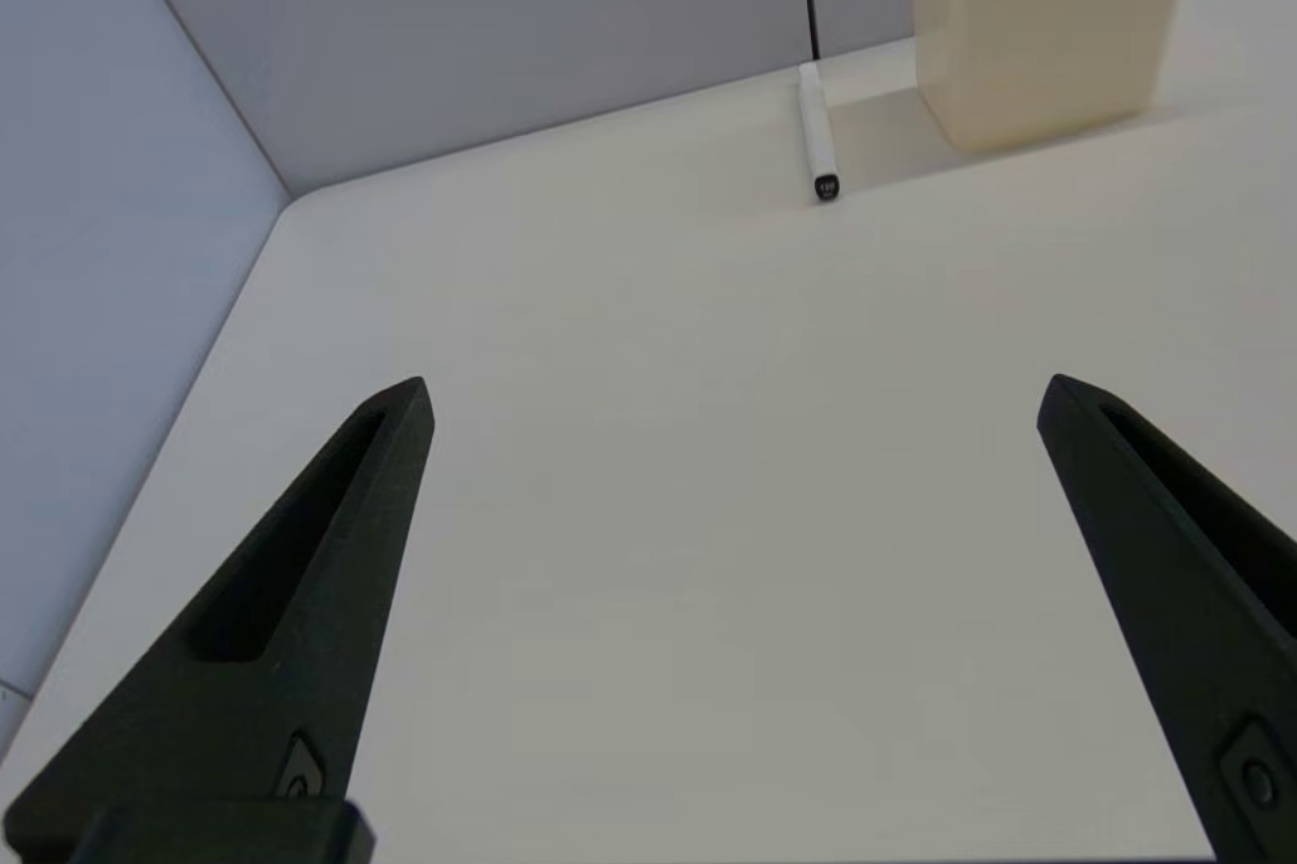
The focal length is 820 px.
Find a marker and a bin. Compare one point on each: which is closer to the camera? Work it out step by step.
Marker: pixel (815, 132), depth ≈ 47.6 cm
Bin: pixel (1038, 52), depth ≈ 40.8 cm
Comparison: 40.8 < 47.6
Closer to the camera: bin
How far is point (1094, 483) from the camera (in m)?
0.11
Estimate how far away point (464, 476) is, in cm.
37.0
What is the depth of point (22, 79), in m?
0.40
